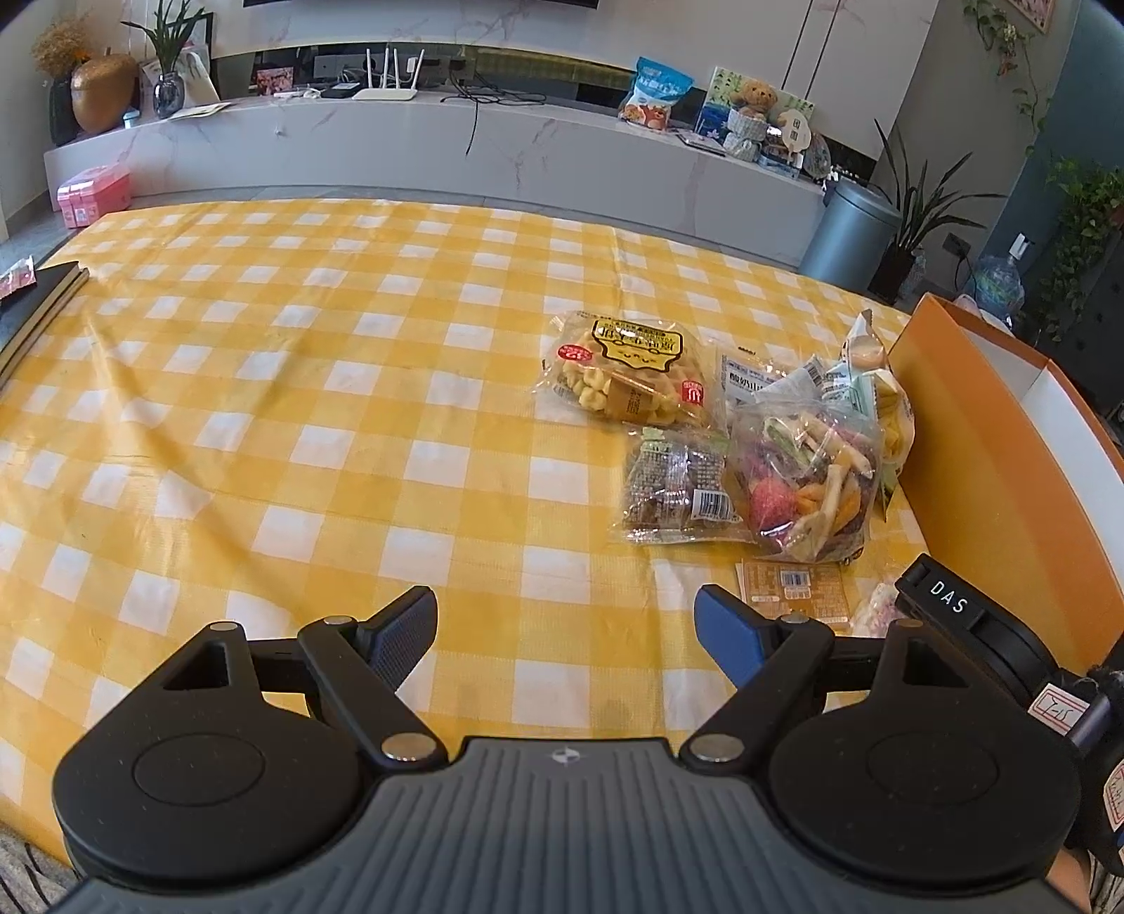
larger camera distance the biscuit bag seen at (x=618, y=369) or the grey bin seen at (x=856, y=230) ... The grey bin.
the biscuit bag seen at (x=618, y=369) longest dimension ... 10.5cm.
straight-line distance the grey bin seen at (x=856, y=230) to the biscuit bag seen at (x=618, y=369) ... 143.8cm.
